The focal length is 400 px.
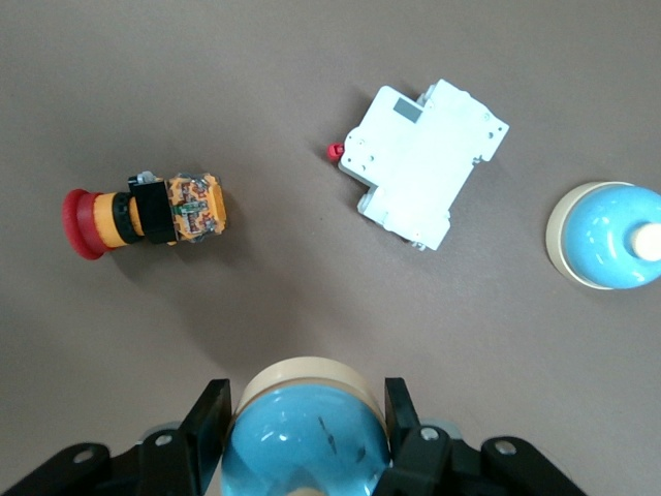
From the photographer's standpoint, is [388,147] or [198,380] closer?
[388,147]

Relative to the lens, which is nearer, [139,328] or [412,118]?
[412,118]

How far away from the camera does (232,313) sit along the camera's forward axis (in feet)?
0.797

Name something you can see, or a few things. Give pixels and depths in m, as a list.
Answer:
- blue bell [306,434]: 0.123 m

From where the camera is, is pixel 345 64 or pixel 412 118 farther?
pixel 345 64

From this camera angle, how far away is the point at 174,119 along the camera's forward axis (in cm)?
22.6

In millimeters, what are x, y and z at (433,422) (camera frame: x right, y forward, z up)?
(65, 257, -111)

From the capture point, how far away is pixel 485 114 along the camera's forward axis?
198 millimetres

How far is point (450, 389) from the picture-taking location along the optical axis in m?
0.255

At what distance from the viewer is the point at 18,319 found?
0.786ft

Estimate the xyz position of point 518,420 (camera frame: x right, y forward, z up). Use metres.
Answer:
(0.122, 0.260, -0.112)

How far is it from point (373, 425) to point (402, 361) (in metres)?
0.123

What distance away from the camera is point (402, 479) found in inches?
3.43

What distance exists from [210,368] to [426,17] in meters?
0.243

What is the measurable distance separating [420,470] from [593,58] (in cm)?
24.9

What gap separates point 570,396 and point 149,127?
0.310 meters

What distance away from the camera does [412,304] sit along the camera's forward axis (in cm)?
24.6

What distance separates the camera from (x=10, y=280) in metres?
0.236
